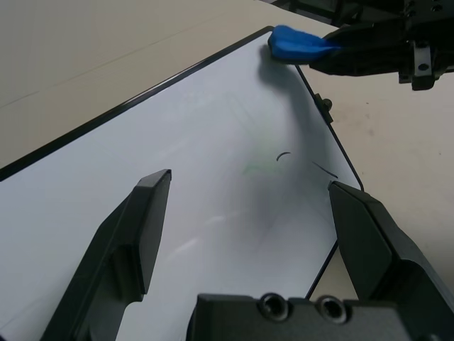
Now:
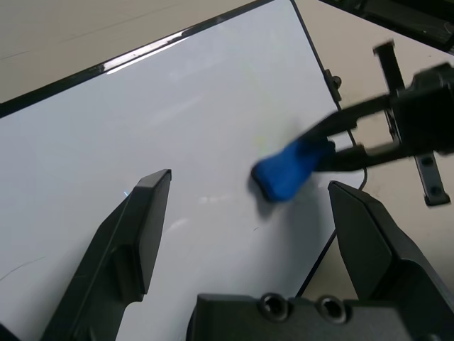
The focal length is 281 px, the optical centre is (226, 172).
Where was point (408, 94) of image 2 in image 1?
moved
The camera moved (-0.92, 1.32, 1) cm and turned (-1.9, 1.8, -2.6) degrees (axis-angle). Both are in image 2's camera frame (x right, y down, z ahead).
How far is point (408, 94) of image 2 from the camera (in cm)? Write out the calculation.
Match in image 1: it moved, so can't triangulate
Estimated depth ≈ 17.9 cm
